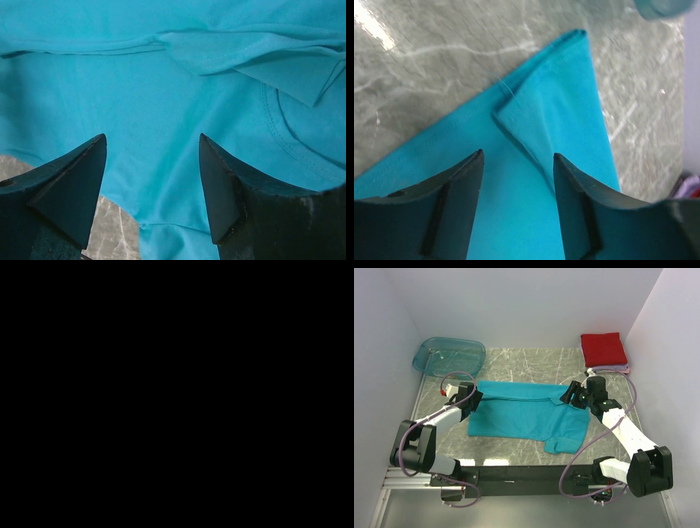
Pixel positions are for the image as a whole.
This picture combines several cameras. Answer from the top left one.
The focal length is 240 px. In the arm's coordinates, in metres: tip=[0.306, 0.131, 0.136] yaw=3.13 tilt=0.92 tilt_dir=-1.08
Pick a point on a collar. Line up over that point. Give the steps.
Collar: at (303, 143)
Spot straight below the gripper: (218, 118)
Gap right in the picture ≈ 0.077 m
Gap up in the picture ≈ -0.017 m
Picture right, in the arm's axes = (cos(yaw), sin(yaw)) = (cos(3.13), sin(3.13)) = (-1.000, 0.012)
Picture up, in the arm's axes = (-sin(yaw), cos(yaw)) = (-0.012, -1.000)
Move = gap right × picture right + gap up × picture up = 0.077 × (-1.000, 0.012) + (-0.017) × (-0.012, -1.000) = (-0.077, 0.018) m
New position = tip + move = (0.306, 0.131) + (-0.077, 0.018) = (0.229, 0.149) m
Length of the move = √((-0.077)² + 0.018²) = 0.079 m
Lined up before the move (within 0.02 m)? 0.079 ≥ 0.02, so no
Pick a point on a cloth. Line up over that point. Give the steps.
Cloth: at (155, 105)
Spot straight below the gripper: (218, 118)
Gap right in the picture ≈ -0.076 m
Gap up in the picture ≈ 0.009 m
Picture right, in the arm's axes = (cos(yaw), sin(yaw)) = (cos(3.13), sin(3.13)) = (-1.000, 0.012)
Picture up, in the arm's axes = (-sin(yaw), cos(yaw)) = (-0.012, -1.000)
Move = gap right × picture right + gap up × picture up = -0.076 × (-1.000, 0.012) + 0.009 × (-0.012, -1.000) = (0.076, -0.010) m
New position = tip + move = (0.306, 0.131) + (0.076, -0.010) = (0.382, 0.121) m
Length of the move = √(0.076² + (-0.010)²) = 0.077 m
Lined up before the move (within 0.02 m)? 0.077 ≥ 0.02, so no
